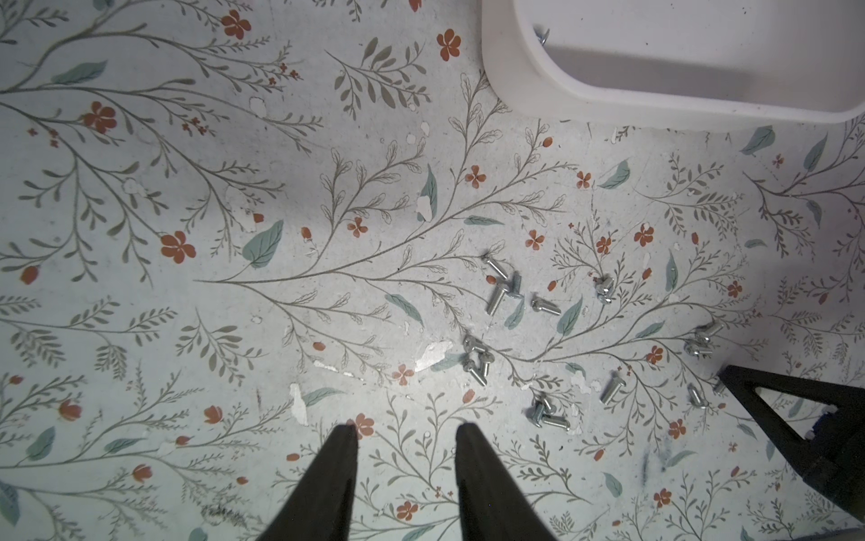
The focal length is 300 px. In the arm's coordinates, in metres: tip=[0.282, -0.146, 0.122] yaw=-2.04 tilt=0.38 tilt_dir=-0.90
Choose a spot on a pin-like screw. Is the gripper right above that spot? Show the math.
Pin-like screw: pixel (491, 262)
Spot straight below the gripper: (386, 324)
Gap right in the picture ~ 0.074 m
Gap up in the picture ~ 0.039 m
Picture right, in the arm's axes = (cos(yaw), sin(yaw)) = (cos(-2.04), sin(-2.04)) = (-0.452, -0.892)
Picture up, in the arm's axes = (-sin(yaw), cos(yaw)) = (0.892, -0.452)
Move = gap right * picture right + gap up * picture up = 0.074 * (-0.452, -0.892) + 0.039 * (0.892, -0.452) = (0.001, -0.084) m
Goal = tip + move = (0.282, -0.146) + (0.001, -0.084) = (0.283, -0.230) m
Distance to move = sqrt(0.001**2 + (-0.084)**2) = 0.084 m
Lined up (within 0.02 m)? 0.084 >= 0.02, so no
